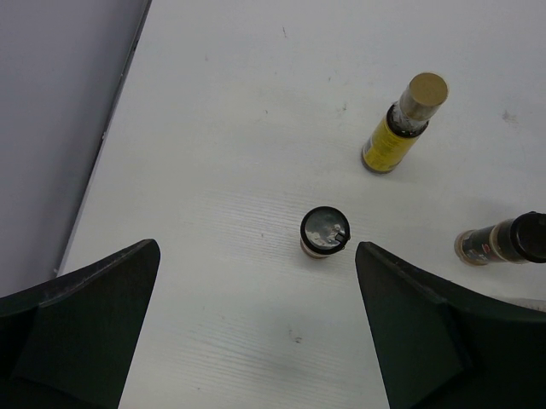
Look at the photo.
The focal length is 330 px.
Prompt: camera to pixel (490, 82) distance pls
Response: 15.7 inches

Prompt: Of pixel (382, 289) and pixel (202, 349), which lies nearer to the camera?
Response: pixel (382, 289)

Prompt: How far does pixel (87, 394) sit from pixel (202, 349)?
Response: 11.3 inches

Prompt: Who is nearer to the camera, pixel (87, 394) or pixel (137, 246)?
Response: pixel (87, 394)

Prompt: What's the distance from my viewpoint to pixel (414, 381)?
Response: 3.6 inches

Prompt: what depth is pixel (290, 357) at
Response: 13.9 inches

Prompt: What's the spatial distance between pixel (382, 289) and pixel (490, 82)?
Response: 16.0 inches

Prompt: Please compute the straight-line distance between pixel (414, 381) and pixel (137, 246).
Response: 4.2 inches

